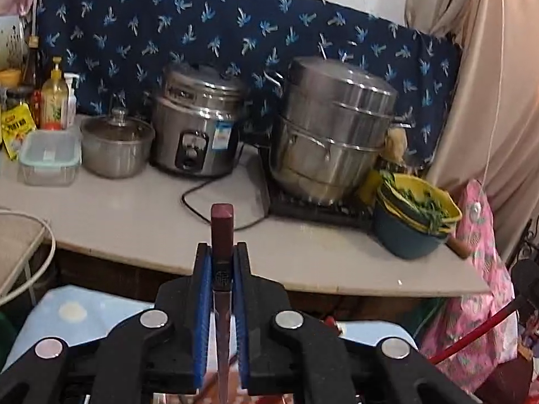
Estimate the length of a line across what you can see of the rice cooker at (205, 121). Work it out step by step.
Real size ≈ 22.1 cm
Opposite edges: (152, 115), (239, 125)
Size in pixels = sqrt((239 - 152)^2 + (125 - 115)^2) = 88 px
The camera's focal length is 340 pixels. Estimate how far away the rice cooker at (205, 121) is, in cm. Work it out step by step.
Depth = focal length * real size / size in pixels = 340 * 22.1 / 88 = 85.4 cm
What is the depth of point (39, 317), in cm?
44.9
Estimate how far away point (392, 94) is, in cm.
71.2
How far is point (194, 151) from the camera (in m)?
0.834
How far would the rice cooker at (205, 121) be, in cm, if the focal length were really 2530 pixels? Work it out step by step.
Depth = focal length * real size / size in pixels = 2530 * 22.1 / 88 = 635.4 cm
